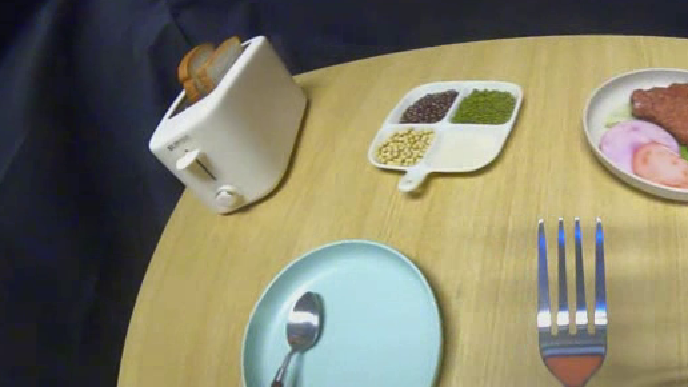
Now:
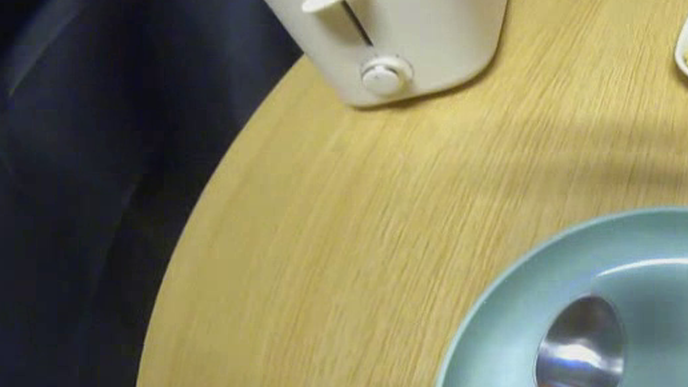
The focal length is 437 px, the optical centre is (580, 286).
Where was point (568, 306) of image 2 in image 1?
[298, 299]
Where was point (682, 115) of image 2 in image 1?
[373, 186]
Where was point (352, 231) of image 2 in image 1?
[222, 283]
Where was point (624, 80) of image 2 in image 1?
[349, 171]
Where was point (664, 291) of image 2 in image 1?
[339, 287]
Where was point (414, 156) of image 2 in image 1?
[248, 238]
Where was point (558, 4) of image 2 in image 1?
[331, 118]
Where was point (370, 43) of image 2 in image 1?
[215, 179]
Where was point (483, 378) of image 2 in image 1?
[265, 340]
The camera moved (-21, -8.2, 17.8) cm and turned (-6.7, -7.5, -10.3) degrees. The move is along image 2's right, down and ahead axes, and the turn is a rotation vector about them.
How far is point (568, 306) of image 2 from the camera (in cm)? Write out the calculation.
Same point in image 1: (298, 299)
Lens distortion: too large to triangulate
Depth by eye ≈ 20.6 cm
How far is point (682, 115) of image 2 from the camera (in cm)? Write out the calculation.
Same point in image 1: (373, 186)
Lens distortion: too large to triangulate
Depth by eye ≈ 26.2 cm
